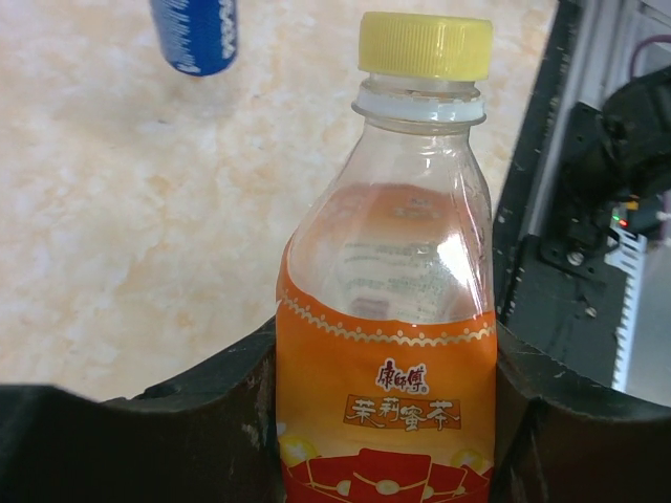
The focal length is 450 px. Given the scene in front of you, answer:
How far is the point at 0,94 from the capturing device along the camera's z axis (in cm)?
38.2

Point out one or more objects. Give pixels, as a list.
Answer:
- squat orange-labelled clear plastic bottle [384, 314]

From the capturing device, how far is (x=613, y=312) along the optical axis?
0.404 metres

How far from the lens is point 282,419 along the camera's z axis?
9.9 cm

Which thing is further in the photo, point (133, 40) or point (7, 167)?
point (133, 40)

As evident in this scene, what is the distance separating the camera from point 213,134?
1.316 feet

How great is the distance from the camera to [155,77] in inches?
16.09

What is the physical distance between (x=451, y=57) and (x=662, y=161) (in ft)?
1.062

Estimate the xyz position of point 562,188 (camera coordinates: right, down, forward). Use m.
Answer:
(0.228, -0.064, 0.432)

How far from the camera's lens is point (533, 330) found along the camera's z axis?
15.38 inches

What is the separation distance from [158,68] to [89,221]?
0.487ft

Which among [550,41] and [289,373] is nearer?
[289,373]

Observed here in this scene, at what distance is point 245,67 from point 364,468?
1.327 ft

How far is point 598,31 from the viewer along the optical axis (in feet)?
1.721

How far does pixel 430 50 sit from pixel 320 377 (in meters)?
0.070

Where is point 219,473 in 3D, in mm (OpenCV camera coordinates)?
(-16, 31, 66)

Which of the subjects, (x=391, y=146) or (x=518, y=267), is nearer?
(x=391, y=146)

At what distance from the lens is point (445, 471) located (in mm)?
93
